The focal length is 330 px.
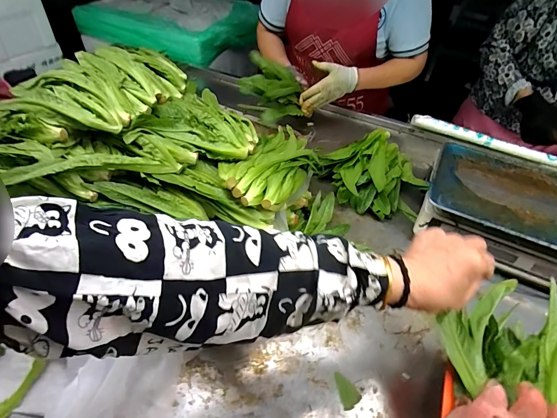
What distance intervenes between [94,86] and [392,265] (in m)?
0.496

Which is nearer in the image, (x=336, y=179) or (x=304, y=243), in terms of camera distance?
(x=304, y=243)

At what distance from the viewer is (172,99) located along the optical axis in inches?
24.90

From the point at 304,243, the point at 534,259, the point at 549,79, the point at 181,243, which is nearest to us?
the point at 181,243

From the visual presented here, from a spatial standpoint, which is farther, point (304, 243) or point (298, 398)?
point (298, 398)

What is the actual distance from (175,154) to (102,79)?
0.169 metres

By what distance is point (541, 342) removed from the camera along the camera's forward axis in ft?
1.303

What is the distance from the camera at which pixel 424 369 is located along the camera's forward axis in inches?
20.24

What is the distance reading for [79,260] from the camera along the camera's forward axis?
209 millimetres

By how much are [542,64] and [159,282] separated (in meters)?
1.118

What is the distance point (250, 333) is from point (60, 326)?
0.506ft

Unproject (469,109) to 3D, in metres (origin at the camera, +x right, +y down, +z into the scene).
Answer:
(0.647, -0.339, 1.121)

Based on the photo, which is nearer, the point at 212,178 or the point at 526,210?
the point at 212,178

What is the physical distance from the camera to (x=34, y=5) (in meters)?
1.081

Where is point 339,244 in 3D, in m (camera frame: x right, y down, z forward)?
(0.067, 0.039, 0.364)

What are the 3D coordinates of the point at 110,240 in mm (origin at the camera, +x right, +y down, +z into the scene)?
(-118, 22, 232)

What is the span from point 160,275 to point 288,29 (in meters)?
0.880

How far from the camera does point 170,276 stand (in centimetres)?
25.1

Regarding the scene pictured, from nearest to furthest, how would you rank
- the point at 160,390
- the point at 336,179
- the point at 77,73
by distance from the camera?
the point at 160,390 < the point at 77,73 < the point at 336,179

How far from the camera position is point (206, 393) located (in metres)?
0.477

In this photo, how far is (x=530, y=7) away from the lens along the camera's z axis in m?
0.832

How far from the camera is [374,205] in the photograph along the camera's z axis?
2.376 feet
